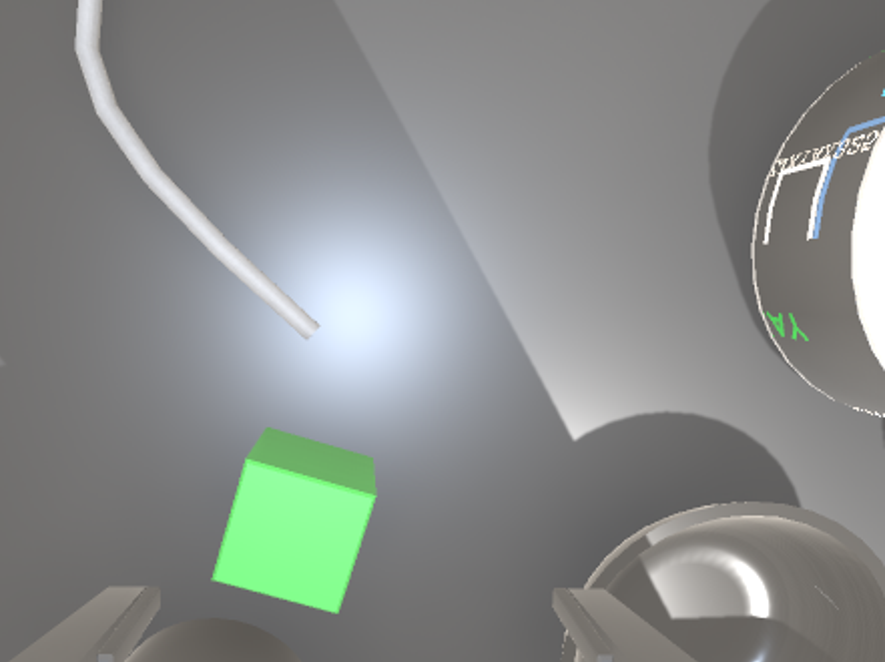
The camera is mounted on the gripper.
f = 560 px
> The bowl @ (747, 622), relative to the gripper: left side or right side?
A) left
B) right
B
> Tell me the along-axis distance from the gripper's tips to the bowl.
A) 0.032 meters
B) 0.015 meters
A
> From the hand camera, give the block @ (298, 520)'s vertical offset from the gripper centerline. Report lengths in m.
Up by 0.011 meters.
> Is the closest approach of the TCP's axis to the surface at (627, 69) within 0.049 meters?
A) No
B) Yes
A
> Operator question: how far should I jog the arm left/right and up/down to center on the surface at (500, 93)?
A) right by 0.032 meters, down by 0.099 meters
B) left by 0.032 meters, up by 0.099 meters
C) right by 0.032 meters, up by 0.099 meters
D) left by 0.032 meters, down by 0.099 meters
C
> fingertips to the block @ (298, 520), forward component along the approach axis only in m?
0.009 meters.
